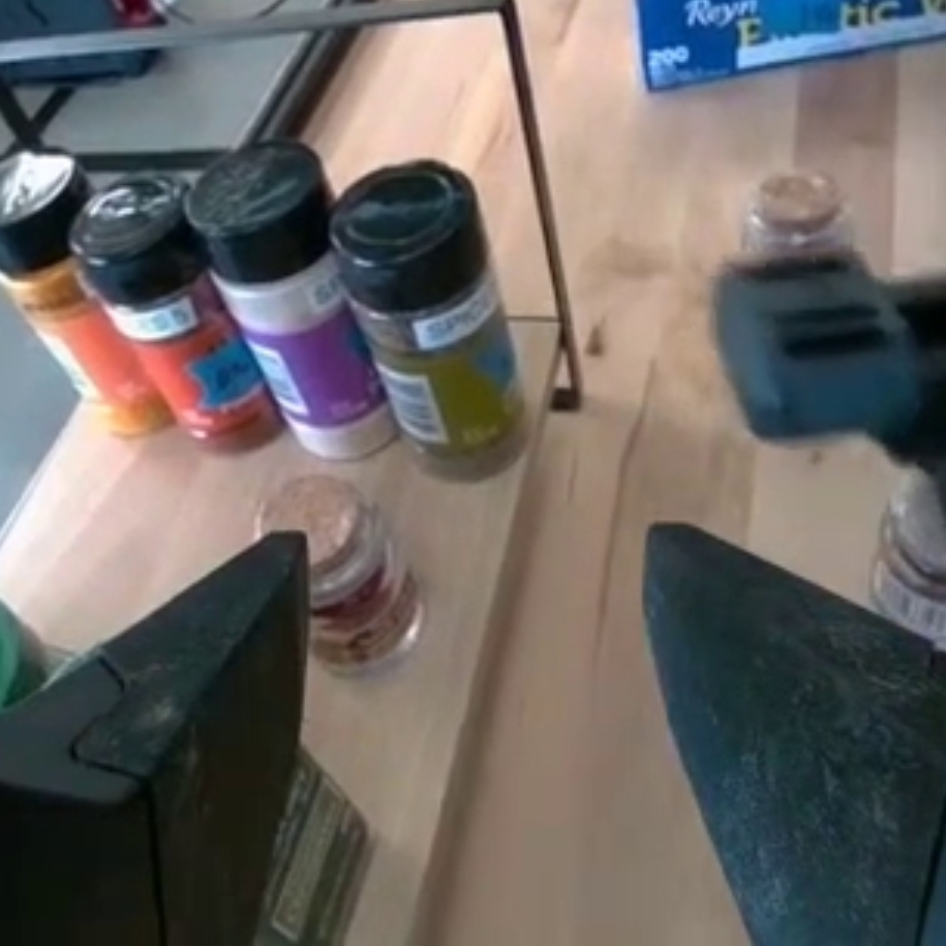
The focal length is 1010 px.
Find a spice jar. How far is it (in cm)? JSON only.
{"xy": [262, 200], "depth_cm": 29.6}
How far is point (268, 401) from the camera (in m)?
0.367
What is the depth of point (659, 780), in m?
0.308
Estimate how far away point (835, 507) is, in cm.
35.0
